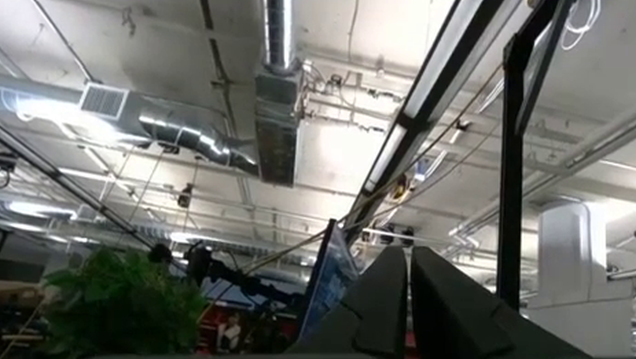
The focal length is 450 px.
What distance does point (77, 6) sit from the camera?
294.7cm

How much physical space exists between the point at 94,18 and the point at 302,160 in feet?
6.003

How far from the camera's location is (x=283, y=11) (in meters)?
2.266

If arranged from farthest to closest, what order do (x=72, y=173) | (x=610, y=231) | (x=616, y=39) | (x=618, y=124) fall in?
(x=72, y=173) > (x=610, y=231) > (x=618, y=124) > (x=616, y=39)

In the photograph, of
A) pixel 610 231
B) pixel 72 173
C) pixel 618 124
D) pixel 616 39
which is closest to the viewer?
pixel 616 39

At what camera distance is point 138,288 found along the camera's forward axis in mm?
641

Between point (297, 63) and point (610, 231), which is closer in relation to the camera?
point (297, 63)

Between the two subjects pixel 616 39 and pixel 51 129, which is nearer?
pixel 616 39

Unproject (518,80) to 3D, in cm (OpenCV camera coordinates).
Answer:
(45.6, -22.5, 96.9)

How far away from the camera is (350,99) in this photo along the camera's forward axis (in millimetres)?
3120

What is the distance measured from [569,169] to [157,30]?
3062 mm

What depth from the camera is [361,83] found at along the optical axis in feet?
9.623

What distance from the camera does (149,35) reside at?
3.041m

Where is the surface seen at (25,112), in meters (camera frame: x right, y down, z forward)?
(-2.286, -0.528, 3.762)

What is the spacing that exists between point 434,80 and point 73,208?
5.175m

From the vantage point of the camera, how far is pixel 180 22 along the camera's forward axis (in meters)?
2.867

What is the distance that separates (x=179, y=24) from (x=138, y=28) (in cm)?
31.1

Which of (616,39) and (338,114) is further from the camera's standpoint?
(338,114)

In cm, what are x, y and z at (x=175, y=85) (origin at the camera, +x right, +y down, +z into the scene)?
(-106.2, -70.2, 349.2)

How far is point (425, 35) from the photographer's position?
2430 millimetres

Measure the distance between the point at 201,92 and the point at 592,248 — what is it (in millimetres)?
3463

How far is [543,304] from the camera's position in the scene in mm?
3745

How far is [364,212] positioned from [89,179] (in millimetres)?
3394
